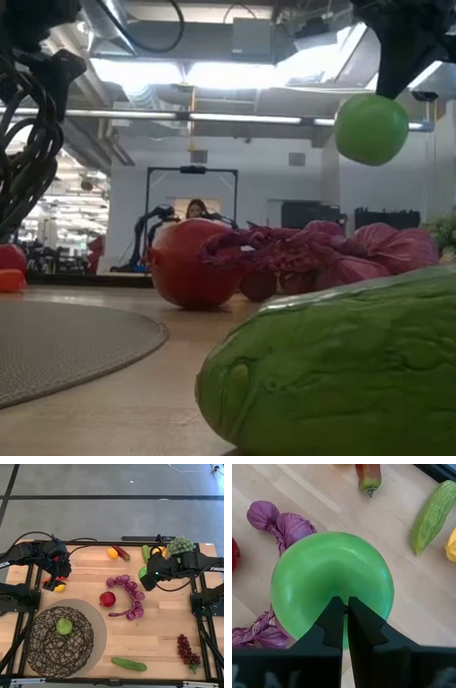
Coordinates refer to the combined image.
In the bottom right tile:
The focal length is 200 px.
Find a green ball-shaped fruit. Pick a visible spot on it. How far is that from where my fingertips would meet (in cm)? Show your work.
Where the fingertips would meet: at (341, 609), depth ≈ 10.9 cm
Green ball-shaped fruit: at (331, 586), depth ≈ 11.2 cm
Forward = object depth - fingertip depth = 11.2 - 10.9 = 0.3 cm
Right of the fingertips ≈ -0.5 cm
Down from the fingertips ≈ -1.2 cm
Distance = √(forward² + right² + down²) = √(0.3² + (-0.5)² + (-1.2)²) = 1.3 cm
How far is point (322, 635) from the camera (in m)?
0.065
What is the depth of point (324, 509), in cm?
35.0
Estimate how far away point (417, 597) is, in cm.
32.0
